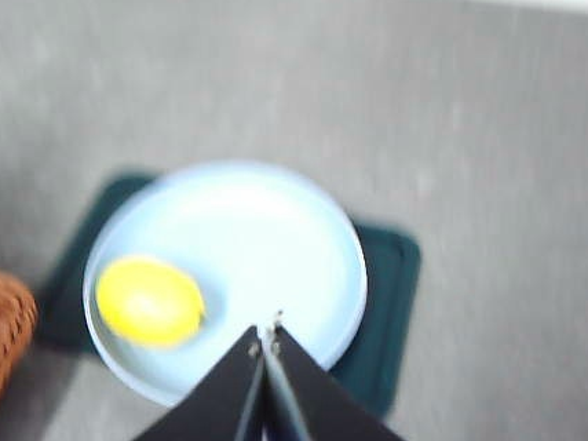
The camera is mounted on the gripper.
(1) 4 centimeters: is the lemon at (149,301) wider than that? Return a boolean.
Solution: True
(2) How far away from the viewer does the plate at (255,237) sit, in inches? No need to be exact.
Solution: 19
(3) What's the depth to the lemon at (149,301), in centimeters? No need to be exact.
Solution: 39
